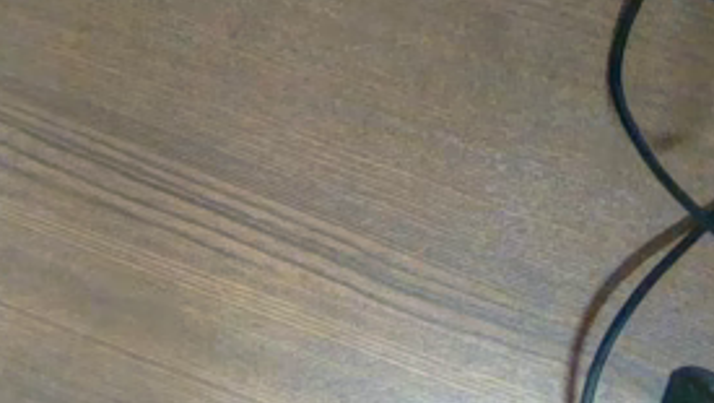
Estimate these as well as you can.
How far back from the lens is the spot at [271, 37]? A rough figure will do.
18in
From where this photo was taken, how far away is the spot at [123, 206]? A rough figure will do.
18in
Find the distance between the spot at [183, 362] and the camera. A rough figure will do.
18in
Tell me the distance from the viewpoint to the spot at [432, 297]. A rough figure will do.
18in
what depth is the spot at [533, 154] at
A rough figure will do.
18in
